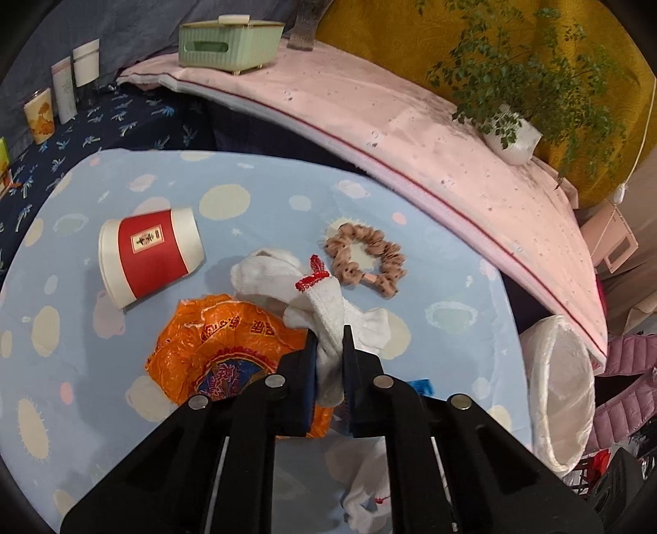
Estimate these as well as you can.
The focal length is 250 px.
Report the depth value at point (360,216). Answer in a sentence. Answer: Its depth is about 10.8 inches.
From the viewpoint of this shot, is point (321,453) under 11 inches away? Answer yes or no. Answer: Yes.
Of point (246,126) and point (137,410), which is a longer way from the camera? Answer in a sentence. Answer: Point (246,126) is the more distant one.
What's the distance to point (484,123) from the camera position? Tell me briefly. Answer: Depth: 17.9 inches.
From this vantage point, how far off is point (151,156)? Answer in a sentence. Answer: I'd say 10.2 inches.
At what distance from the camera does point (131,324) appear? Answer in a sentence. Answer: The depth is 5.9 inches.
Find the real distance, not the image one, between point (131,324) and point (151,156). Tell me briefly. Answer: About 9.5 inches, straight-line.
Compute the norm of the vector from point (246,126) to point (321,453). Answer in a sentence. Answer: The distance is about 24.0 inches.
